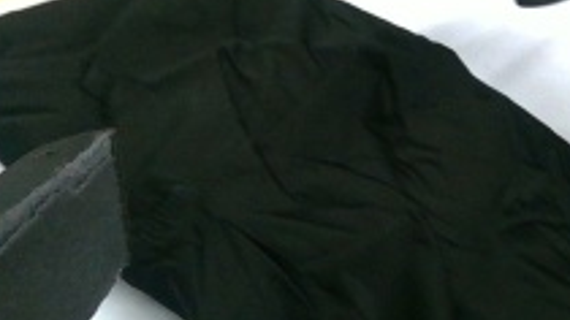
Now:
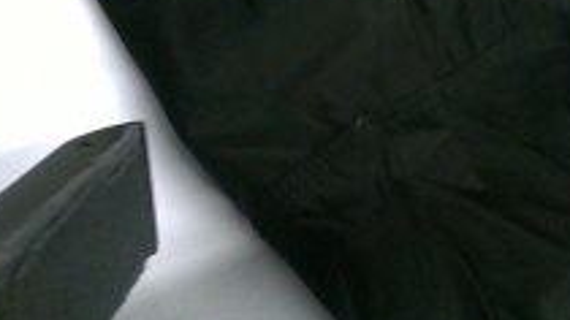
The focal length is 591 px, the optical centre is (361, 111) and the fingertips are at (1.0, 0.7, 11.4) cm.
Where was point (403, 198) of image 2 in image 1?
[224, 230]
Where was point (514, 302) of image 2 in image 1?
[323, 281]
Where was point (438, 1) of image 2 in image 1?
[255, 72]
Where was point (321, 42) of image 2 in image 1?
[164, 132]
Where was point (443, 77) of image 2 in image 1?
[264, 131]
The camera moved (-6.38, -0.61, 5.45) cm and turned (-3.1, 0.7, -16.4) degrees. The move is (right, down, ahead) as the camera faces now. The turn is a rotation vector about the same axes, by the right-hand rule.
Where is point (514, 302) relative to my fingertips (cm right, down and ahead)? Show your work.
Match in image 1: (323, 281)
Lens distortion: small
Corrected for the turn = (323, 281) rotated by (3.1, -0.7, 16.4) degrees = (275, 229)
Disparity in x = 275 − 514 = -239 px
Pixels from centre = 275 − 361 = -86 px
Depth = (focal length × move right − pixels from centre × move ahead) ÷ disparity = (591 × (-6.38) − (-86) × 5.45) ÷ (-239) = (-3770.58 − (-468.7)) ÷ (-239) = -3301.88 ÷ (-239) = 13.8 cm
Right of the camera = (x − centre x) × depth ÷ focal length = (514 − 361) × 13.8 ÷ 591 = 3.6 cm
Down from the camera = (y − centre y) × depth ÷ focal length = (302 − 111) × 13.8 ÷ 591 = 4.5 cm
Offset = (right, down, depth) − fingertips = (3.6, 4.5, 13.8) − (1.0, 0.7, 11.4) = (2.6, 3.8, 2.4) cm
If I closed now, would that point be between the fingertips? no
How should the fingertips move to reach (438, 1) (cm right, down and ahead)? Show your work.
Match in image 1: (255, 72)
Lens distortion: small
Corrected for the turn = (255, 72) rotated by (3.1, -0.7, 16.4) degrees = (267, 10)
Disparity in x = 267 − 438 = -171 px
Pixels from centre = 267 − 361 = -94 px
Depth = (focal length × move right − pixels from centre × move ahead) ÷ disparity = (591 × (-6.38) − (-94) × 5.45) ÷ (-171) = (-3770.58 − (-512.3)) ÷ (-171) = -3258.28 ÷ (-171) = 19.1 cm
Right of the camera = (x − centre x) × depth ÷ focal length = (438 − 361) × 19.1 ÷ 591 = 2.5 cm
Down from the camera = (y − centre y) × depth ÷ focal length = (1 − 111) × 19.1 ÷ 591 = -3.6 cm
Offset = (right, down, depth) − fingertips = (2.5, -3.6, 19.1) − (1.0, 0.7, 11.4) = (1.5, -4.3, 7.7) cm
If I closed now, would that point be between the fingertips? no
